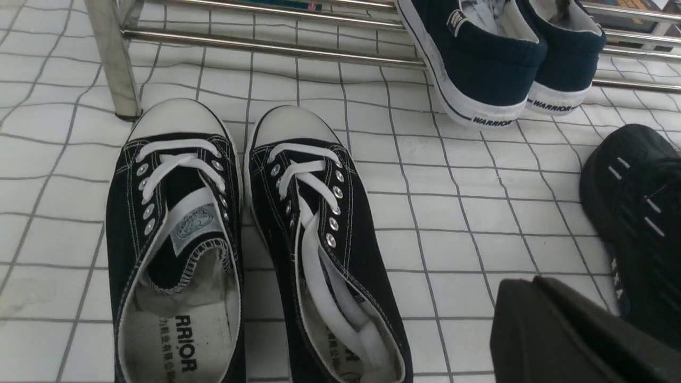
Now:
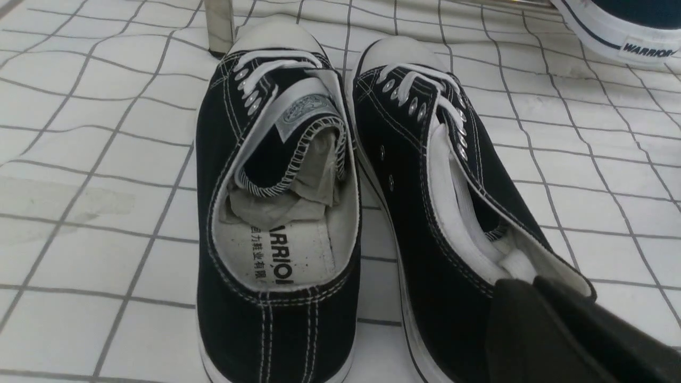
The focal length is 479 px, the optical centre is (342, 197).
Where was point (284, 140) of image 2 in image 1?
[177, 254]
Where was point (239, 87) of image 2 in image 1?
[140, 187]
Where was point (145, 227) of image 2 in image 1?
[67, 312]
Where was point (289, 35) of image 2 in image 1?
[187, 117]
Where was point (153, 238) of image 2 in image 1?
[75, 322]
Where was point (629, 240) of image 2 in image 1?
[480, 277]
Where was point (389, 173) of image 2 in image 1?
[275, 255]
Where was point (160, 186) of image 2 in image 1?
[78, 269]
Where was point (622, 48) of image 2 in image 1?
[472, 119]
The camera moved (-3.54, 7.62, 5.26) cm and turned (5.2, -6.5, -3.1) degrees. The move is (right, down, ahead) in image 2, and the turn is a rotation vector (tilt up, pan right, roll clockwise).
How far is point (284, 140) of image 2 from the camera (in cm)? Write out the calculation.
In image 1: (177, 254)
Lens distortion: small
With the camera's turn undone = (177, 254) rotated by (-5.2, 6.5, 3.1) degrees = (230, 289)
Disparity in y = 289 - 140 = 149 px
Pixels from centre = 289 - 197 = 92 px
Depth = (focal length * move down - pixels from centre * move ahead) / disparity = (479 * 7.62 - 92 * 5.26) / 149 = (3649.98 - 483.92) / 149 = 3166.06 / 149 = 21.2 cm
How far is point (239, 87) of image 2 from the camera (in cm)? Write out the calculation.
In image 1: (140, 187)
Lens distortion: small
With the camera's turn undone = (140, 187) rotated by (-5.2, 6.5, 3.1) degrees = (201, 221)
Disparity in y = 221 - 87 = 134 px
Pixels from centre = 221 - 197 = 24 px
Depth = (focal length * move down - pixels from centre * move ahead) / disparity = (479 * 7.62 - 24 * 5.26) / 134 = (3649.98 - 126.24) / 134 = 3523.74 / 134 = 26.3 cm
